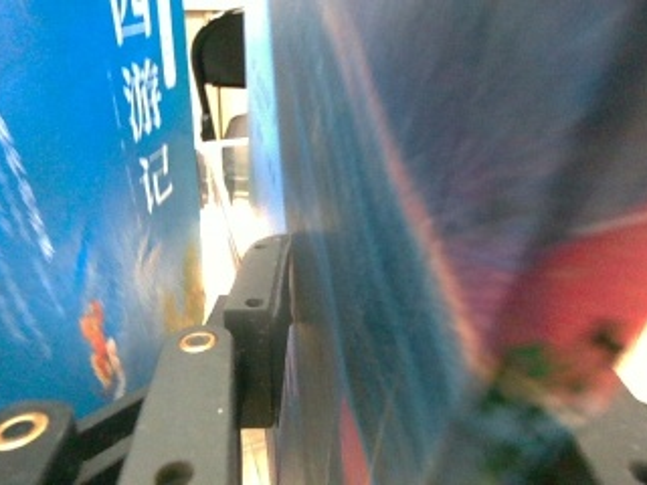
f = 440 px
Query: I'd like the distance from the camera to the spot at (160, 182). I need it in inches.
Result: 7.2 in
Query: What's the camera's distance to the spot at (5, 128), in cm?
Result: 9.4 cm
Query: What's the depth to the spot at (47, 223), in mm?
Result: 110 mm
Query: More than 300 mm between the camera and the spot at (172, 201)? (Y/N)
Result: N
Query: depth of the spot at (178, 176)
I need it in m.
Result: 0.200 m
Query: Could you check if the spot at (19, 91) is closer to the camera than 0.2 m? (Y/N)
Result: Y
